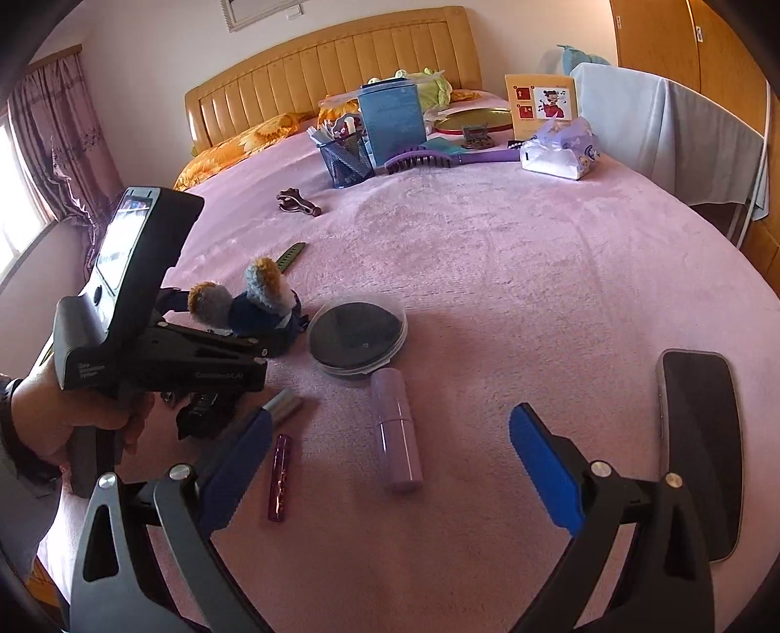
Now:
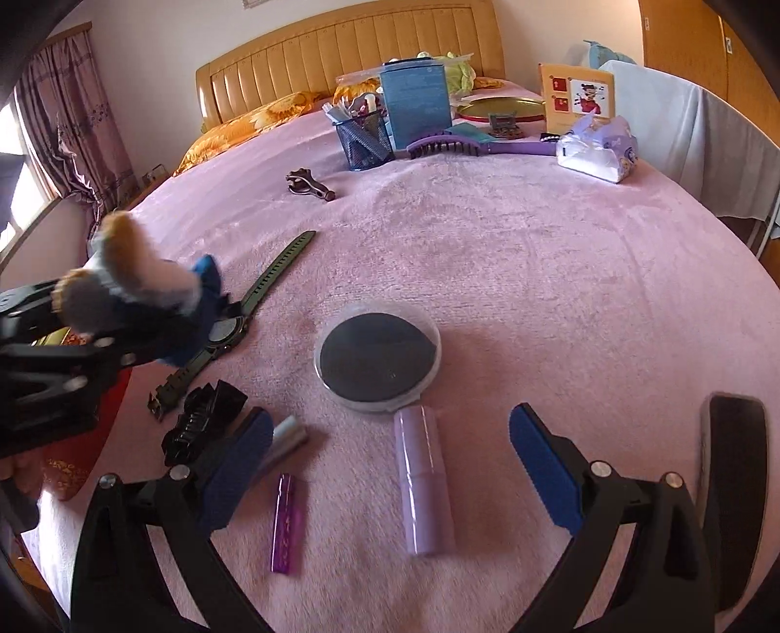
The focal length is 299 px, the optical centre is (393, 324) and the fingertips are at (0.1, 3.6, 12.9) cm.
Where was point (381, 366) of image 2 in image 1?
[359, 341]
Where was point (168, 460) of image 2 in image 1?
[181, 432]
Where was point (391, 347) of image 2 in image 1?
[367, 326]
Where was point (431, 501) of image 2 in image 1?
[400, 442]
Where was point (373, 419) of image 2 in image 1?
[354, 385]
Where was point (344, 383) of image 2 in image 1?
[329, 355]
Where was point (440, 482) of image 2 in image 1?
[407, 427]
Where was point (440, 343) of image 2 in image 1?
[406, 320]
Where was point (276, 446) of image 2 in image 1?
[275, 414]
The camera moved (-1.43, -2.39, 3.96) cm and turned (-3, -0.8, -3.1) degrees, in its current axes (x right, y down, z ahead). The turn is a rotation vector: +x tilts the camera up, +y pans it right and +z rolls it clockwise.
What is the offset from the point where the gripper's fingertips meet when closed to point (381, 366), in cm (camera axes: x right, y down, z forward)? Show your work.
In image 1: (359, 341)
Lens distortion: small
Without the rotation = (359, 341) rotated by (3, 0.8, 3.1) degrees = (363, 324)
Parallax in y = 324 − 366 = -42 px
Pixels from centre = 324 − 324 = 0 px
Depth = (focal length × move down − pixels from centre × move ahead) ÷ parallax = (299 × (-2.39) − 0 × 3.96) ÷ (-42) = (-714.61 − 0) ÷ (-42) = -714.61 ÷ (-42) = 17.0 cm
Right of the camera = (x − centre x) × depth ÷ focal length = (381 − 393) × 17.0 ÷ 299 = -0.7 cm
Down from the camera = (y − centre y) × depth ÷ focal length = (366 − 324) × 17.0 ÷ 299 = 2.4 cm
From the fingertips = (right, down, depth) − fingertips = (-0.7, 2.4, 17.0) − (0.1, 3.6, 12.9) = (-0.8, -1.2, 4.1) cm
Is that point where the fingertips would close? no
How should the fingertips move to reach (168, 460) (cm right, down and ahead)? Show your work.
In image 1: (181, 432)
Lens distortion: too large to triangulate
Depth by eye ≈ 13.3 cm
Right of the camera ≈ -14.1 cm
Down from the camera ≈ 8.5 cm
From the fingertips = (right, down, depth) − fingertips = (-14.1, 8.5, 13.3) − (0.1, 3.6, 12.9) = (-14.2, 4.9, 0.4) cm
Is that point where the fingertips would close? no
